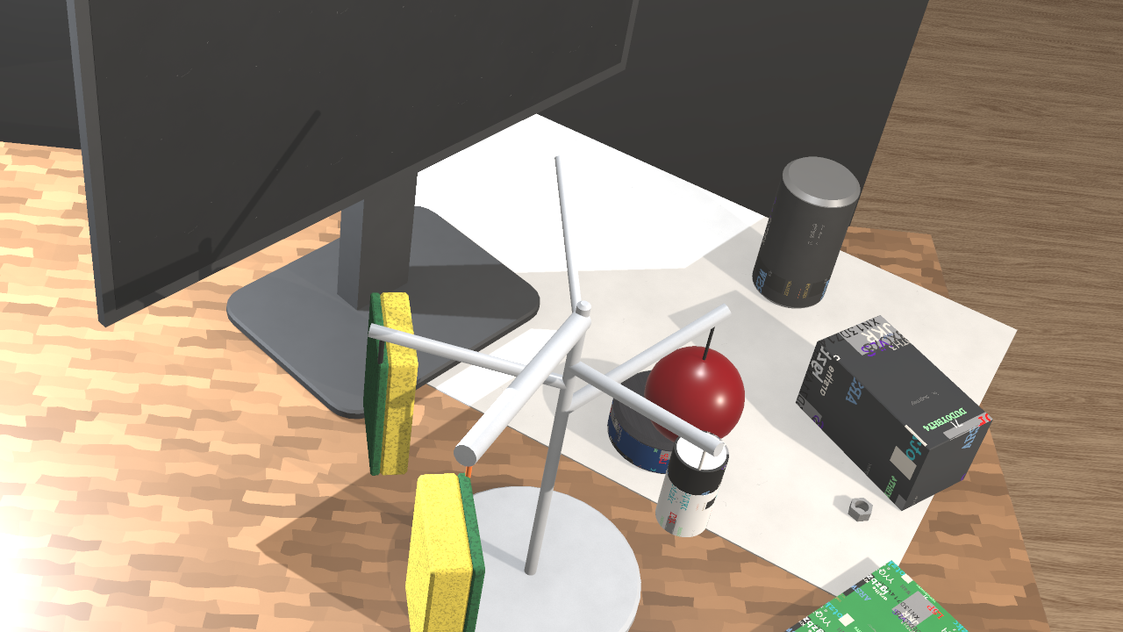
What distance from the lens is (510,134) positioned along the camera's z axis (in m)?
1.434

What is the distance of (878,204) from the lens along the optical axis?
8.521ft

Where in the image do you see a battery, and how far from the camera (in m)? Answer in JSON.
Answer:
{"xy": [690, 488], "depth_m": 0.874}

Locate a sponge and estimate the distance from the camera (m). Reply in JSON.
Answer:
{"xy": [444, 556], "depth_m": 0.743}

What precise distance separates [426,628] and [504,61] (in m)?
0.524

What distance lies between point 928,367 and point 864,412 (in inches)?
2.58

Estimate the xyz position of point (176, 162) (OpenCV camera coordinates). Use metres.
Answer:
(-0.244, -0.097, 0.948)

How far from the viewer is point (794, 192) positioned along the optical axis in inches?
48.43

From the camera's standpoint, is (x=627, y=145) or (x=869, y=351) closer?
(x=869, y=351)

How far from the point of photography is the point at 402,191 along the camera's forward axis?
116.7cm

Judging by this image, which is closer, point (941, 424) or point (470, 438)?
point (470, 438)

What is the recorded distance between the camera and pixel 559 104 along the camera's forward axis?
5.229 feet

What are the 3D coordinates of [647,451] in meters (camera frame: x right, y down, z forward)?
(0.064, 0.102, 1.126)

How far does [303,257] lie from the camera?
125.1cm

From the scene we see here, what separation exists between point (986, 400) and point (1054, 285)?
1.115 feet

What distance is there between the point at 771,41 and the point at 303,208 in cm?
65.5

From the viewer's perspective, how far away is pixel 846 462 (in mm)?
1181

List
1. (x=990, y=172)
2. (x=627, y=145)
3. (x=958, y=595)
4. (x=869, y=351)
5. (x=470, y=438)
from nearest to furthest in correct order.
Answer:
(x=470, y=438) < (x=958, y=595) < (x=869, y=351) < (x=627, y=145) < (x=990, y=172)

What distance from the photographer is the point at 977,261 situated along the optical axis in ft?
8.270
